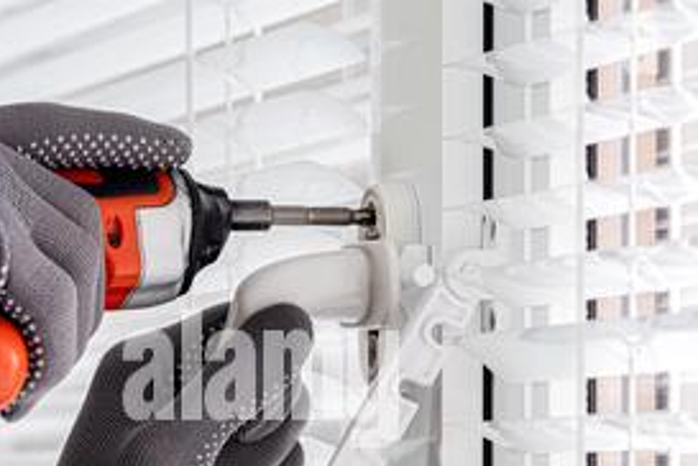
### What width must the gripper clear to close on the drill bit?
0.9 centimetres.

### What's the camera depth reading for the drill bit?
99.8 centimetres.

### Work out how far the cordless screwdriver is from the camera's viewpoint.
96.5 centimetres.

